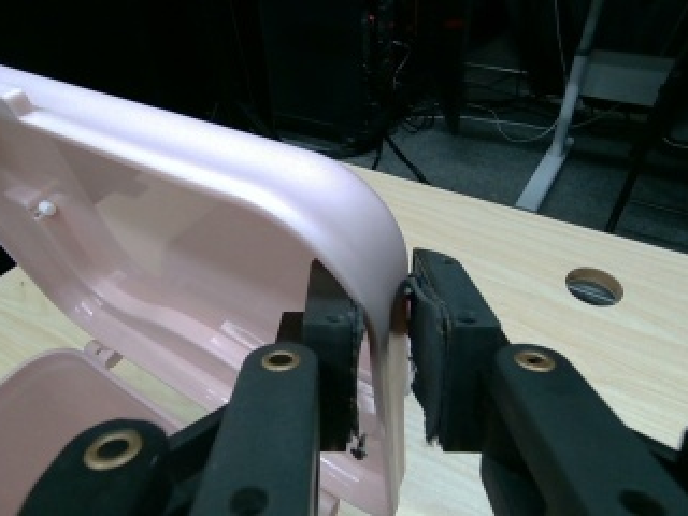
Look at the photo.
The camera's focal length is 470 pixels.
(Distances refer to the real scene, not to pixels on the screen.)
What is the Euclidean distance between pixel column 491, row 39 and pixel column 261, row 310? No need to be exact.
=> 7 feet
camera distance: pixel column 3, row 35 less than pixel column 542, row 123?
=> Yes.
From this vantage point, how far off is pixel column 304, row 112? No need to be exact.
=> The camera is 6 feet from pixel column 304, row 112.
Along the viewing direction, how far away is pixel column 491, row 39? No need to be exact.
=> Looks like 7 feet.
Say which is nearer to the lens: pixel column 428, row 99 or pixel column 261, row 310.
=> Going with pixel column 261, row 310.
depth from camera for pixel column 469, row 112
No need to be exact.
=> That's 7 feet.
